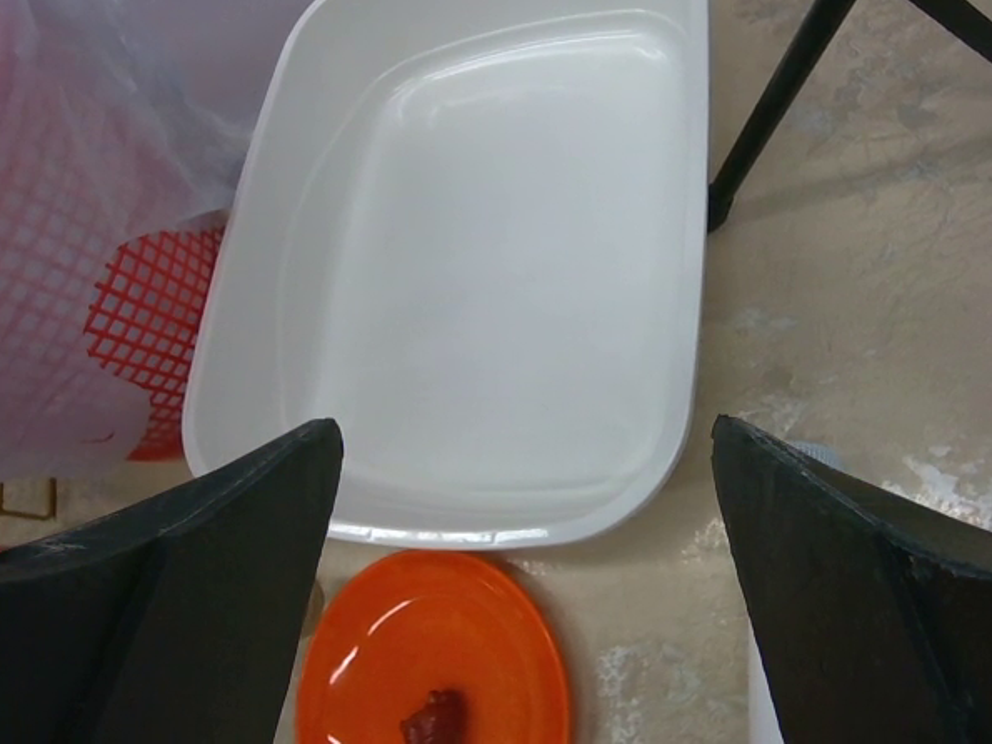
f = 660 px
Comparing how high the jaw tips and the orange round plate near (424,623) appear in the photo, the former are higher.
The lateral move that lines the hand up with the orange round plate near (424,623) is 0.053m left.
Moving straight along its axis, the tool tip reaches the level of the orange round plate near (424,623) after 0.028m.
